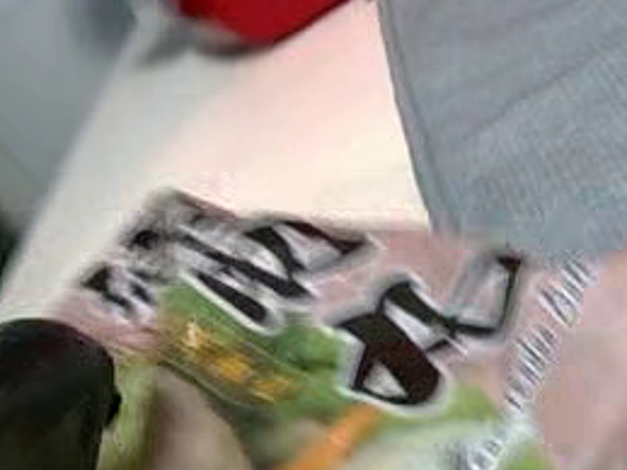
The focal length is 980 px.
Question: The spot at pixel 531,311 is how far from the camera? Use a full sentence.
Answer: In this image, the depth of the spot at pixel 531,311 is roughly 11.2 cm.

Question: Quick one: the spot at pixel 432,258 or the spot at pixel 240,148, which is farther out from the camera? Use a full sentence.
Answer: Of the spot at pixel 240,148 and the spot at pixel 432,258, the more distant from the viewpoint is the spot at pixel 240,148.

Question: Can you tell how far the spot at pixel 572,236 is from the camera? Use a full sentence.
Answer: The z-distance from the camera to the spot at pixel 572,236 is 16.4 cm.

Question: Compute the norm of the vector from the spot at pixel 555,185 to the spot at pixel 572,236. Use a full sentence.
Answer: Between the spot at pixel 555,185 and the spot at pixel 572,236, the distance is 1.7 cm.

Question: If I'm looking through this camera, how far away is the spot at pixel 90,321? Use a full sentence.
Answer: From the viewpoint of this photo, the spot at pixel 90,321 is 14.3 cm away.

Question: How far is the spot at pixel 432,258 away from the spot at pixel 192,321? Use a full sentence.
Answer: The real-world distance between the spot at pixel 432,258 and the spot at pixel 192,321 is approximately 3.3 cm.

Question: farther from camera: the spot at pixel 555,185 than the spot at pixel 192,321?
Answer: Yes

